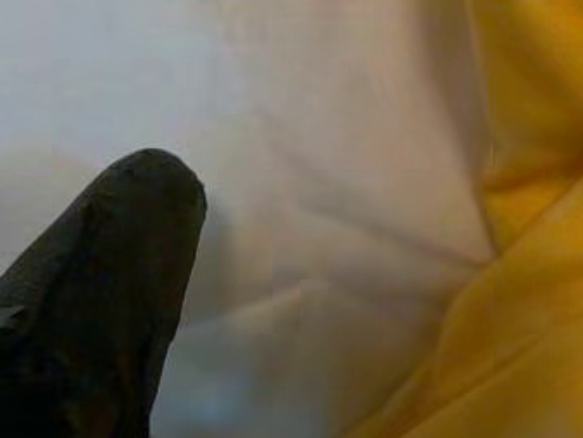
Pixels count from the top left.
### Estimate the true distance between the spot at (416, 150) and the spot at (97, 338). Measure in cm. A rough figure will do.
Somewhere around 7cm.

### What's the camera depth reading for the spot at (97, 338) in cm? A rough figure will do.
The spot at (97, 338) sits about 7cm away.

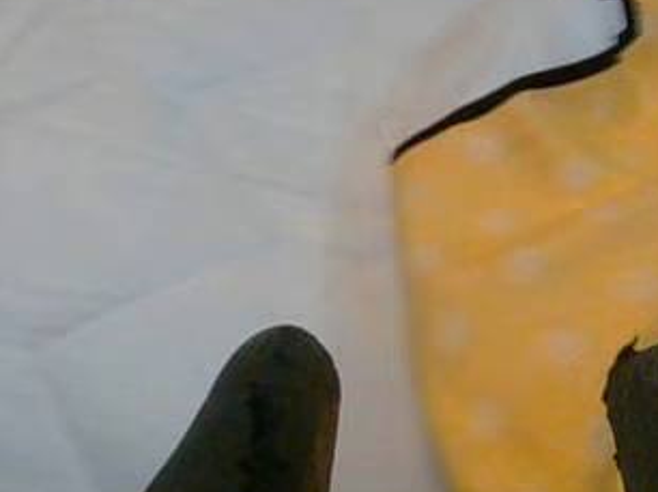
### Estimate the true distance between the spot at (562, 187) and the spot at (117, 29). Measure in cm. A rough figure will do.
Somewhere around 23cm.

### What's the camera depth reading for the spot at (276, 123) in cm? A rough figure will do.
The spot at (276, 123) sits about 35cm away.

